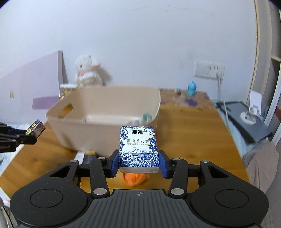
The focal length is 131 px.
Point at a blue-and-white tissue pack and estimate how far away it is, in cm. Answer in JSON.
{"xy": [139, 147], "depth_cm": 14.0}
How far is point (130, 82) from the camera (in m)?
0.722
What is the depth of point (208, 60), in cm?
57.3
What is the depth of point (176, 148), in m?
0.346
